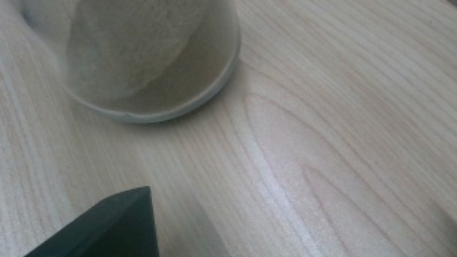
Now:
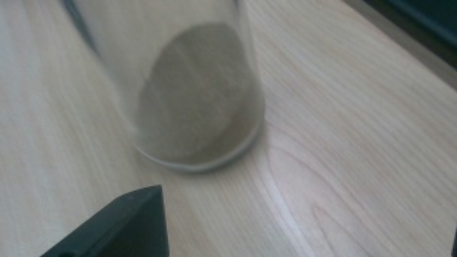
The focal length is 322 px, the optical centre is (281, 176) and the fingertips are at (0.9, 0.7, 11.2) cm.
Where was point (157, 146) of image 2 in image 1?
[91, 88]
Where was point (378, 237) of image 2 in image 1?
[391, 205]
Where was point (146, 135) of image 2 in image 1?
[77, 73]
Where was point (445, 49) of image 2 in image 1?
out of view
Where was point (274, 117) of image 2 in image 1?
[255, 58]
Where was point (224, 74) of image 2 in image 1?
out of view
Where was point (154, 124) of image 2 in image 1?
[88, 59]
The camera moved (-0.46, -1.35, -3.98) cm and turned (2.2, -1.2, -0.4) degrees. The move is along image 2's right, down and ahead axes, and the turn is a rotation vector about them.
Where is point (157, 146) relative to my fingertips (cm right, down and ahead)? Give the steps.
Match in image 1: (91, 88)
Lens distortion: small
Without the rotation = (91, 88) rotated by (-2.2, 1.2, 0.4) degrees = (102, 101)
Shift in x = 102 - 157 = -55 px
Pixels from centre = 102 - 281 = -179 px
Depth = (focal length · move right - pixels from centre · move ahead) / shift = (322 · (-0.46) - (-179) · (-3.98)) / (-55) = (-148.12 - 712.42) / (-55) = -860.54 / (-55) = 15.6 cm
Right of the camera = (x - centre x) · depth / focal length = (157 - 281) · 15.6 / 322 = -6.0 cm
Down from the camera = (y - centre y) · depth / focal length = (146 - 176) · 15.6 / 322 = -1.5 cm
From the fingertips = (right, down, depth) - fingertips = (-6.0, -1.5, 15.6) - (0.9, 0.7, 11.2) = (-6.9, -2.2, 4.4) cm
Is that point where the fingertips would close? no
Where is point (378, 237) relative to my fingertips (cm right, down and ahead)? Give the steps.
Match in image 1: (391, 205)
Lens distortion: small
Without the rotation = (391, 205) rotated by (-2.2, 1.2, 0.4) degrees = (399, 219)
Shift in x = 399 - 378 = 21 px
Pixels from centre = 399 - 281 = 118 px
Depth = (focal length · move right - pixels from centre · move ahead) / shift = (322 · (-0.46) - 118 · (-3.98)) / 21 = (-148.12 - (-469.64)) / 21 = 321.52 / 21 = 15.3 cm
Right of the camera = (x - centre x) · depth / focal length = (378 - 281) · 15.3 / 322 = 4.6 cm
Down from the camera = (y - centre y) · depth / focal length = (237 - 176) · 15.3 / 322 = 2.9 cm
From the fingertips = (right, down, depth) - fingertips = (4.6, 2.9, 15.3) - (0.9, 0.7, 11.2) = (3.7, 2.2, 4.1) cm
Is that point where the fingertips would close? no
